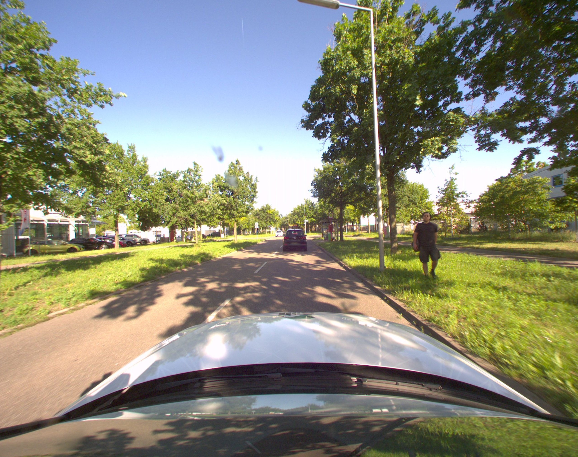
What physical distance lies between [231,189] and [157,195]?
849 cm

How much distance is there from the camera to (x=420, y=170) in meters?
12.5

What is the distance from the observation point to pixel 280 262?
35.1ft

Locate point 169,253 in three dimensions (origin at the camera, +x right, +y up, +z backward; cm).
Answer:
(-894, -183, -1662)

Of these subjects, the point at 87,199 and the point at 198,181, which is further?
the point at 87,199

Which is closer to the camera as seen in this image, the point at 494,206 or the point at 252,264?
the point at 252,264

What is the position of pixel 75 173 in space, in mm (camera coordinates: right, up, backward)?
(-8032, 2040, -8460)

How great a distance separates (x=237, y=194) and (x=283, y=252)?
14548 millimetres

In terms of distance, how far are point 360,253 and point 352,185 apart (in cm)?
1091

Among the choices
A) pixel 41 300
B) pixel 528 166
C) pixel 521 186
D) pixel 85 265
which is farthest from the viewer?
pixel 528 166

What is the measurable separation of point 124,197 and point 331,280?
25653 millimetres

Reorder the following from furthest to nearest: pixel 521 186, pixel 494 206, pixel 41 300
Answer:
pixel 494 206 > pixel 521 186 > pixel 41 300

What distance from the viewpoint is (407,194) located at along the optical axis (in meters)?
28.6

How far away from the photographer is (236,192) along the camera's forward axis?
2775cm

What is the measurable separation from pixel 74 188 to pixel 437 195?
20883mm

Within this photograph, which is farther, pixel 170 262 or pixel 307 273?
pixel 170 262

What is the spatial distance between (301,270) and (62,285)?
7.82m

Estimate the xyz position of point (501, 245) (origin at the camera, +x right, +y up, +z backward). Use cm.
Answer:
(1134, -91, -1155)

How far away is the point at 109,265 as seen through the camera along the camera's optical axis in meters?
11.3

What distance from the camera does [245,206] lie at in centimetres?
2930

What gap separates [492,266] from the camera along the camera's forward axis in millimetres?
6545

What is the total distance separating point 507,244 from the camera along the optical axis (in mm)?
11942

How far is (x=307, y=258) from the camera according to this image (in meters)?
11.9
